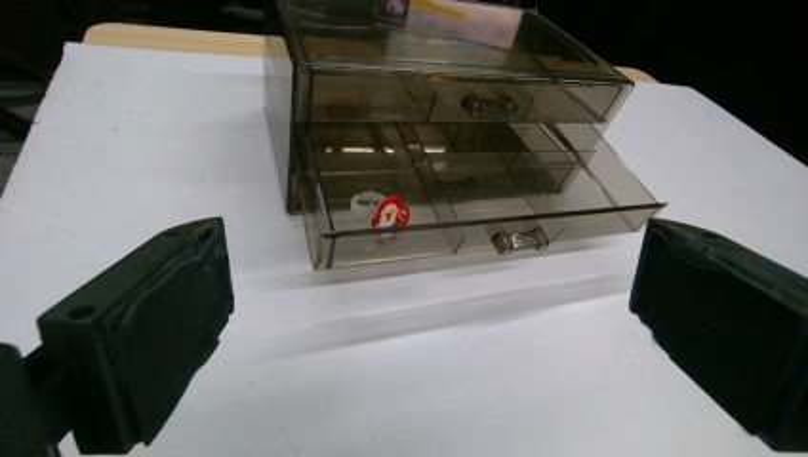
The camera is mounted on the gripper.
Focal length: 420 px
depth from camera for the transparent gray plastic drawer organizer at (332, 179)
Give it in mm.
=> 281
